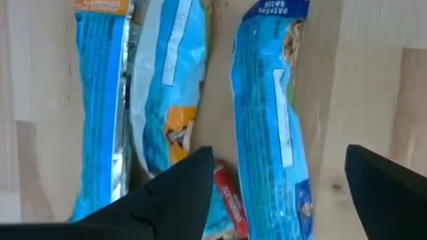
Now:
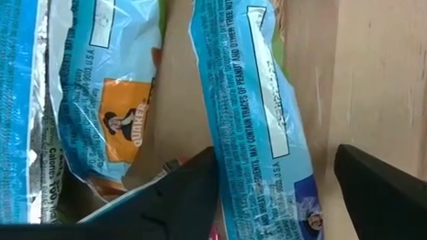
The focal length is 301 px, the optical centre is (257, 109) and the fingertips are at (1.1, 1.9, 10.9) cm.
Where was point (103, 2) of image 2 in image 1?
[170, 54]
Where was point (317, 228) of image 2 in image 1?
[308, 214]
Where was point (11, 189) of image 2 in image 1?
[99, 181]
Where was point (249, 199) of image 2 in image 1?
[264, 192]
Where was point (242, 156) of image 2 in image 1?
[262, 165]
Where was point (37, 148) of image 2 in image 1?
[118, 153]
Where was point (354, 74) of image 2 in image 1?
[344, 107]
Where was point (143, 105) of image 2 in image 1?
[191, 122]
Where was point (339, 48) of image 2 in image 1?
[334, 87]
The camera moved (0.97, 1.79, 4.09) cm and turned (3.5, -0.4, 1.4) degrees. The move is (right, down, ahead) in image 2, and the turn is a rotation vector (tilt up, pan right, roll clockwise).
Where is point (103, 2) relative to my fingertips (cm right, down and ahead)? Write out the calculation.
In image 1: (170, 54)
Lens distortion: small
With the camera's turn undone = (170, 54) rotated by (-3.5, 0.4, -1.4) degrees = (172, 75)
Disparity in y = 75 - 2 = 73 px
Pixels from centre = 75 - 109 = -34 px
Depth = (focal length * move down - pixels from centre * move ahead) / disparity = (301 * 1.79 - (-34) * 4.09) / 73 = (538.79 - (-139.06)) / 73 = 677.85 / 73 = 9.3 cm
Right of the camera = (x - centre x) * depth / focal length = (103 - 257) * 9.3 / 301 = -4.8 cm
Down from the camera = (y - centre y) * depth / focal length = (2 - 109) * 9.3 / 301 = -3.3 cm
Offset = (right, down, depth) - fingertips = (-4.8, -3.3, 9.3) - (1.1, 1.9, 10.9) = (-5.9, -5.2, -1.6) cm
Between the fingers? no
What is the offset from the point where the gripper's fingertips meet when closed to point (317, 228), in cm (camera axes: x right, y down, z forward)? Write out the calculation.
In image 1: (308, 214)
Lens distortion: small
With the camera's turn undone = (308, 214) rotated by (-3.5, 0.4, -1.4) degrees = (314, 234)
Disparity in y = 234 - 228 = 6 px, too small to triangulate
Depth by eye: about 9.3 cm
Right of the camera = (x - centre x) * depth / focal length = (317 - 257) * 9.3 / 301 = 1.9 cm
Down from the camera = (y - centre y) * depth / focal length = (228 - 109) * 9.3 / 301 = 3.7 cm
Offset = (right, down, depth) - fingertips = (1.9, 3.7, 9.3) - (1.1, 1.9, 10.9) = (0.8, 1.8, -1.6) cm
Between the fingers? maybe
